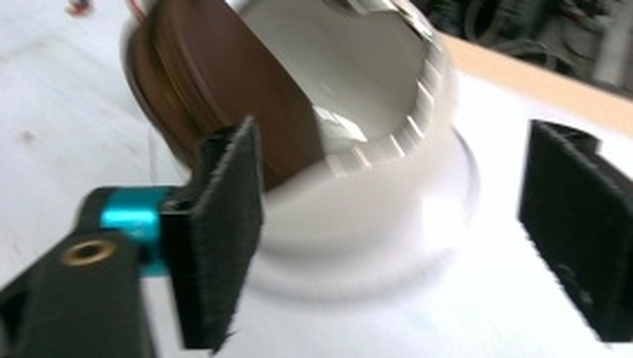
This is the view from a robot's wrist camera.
<question>What is the distance between the camera and the spot at column 403, row 204? Reply in plain English.</question>
<answer>That's 0.202 m.</answer>
<question>Check whether the distance from the camera to the spot at column 372, row 317 exceeds 0.096 m. Return a boolean.</question>
<answer>True</answer>
<question>Which one is more in the foreground, the spot at column 370, row 38 or the spot at column 224, row 277? Reply in plain English.</question>
<answer>Should be the spot at column 224, row 277.</answer>
<question>Determine whether the spot at column 109, row 120 is located at a distance greater than 0.6 m from the camera. Return a boolean.</question>
<answer>False</answer>
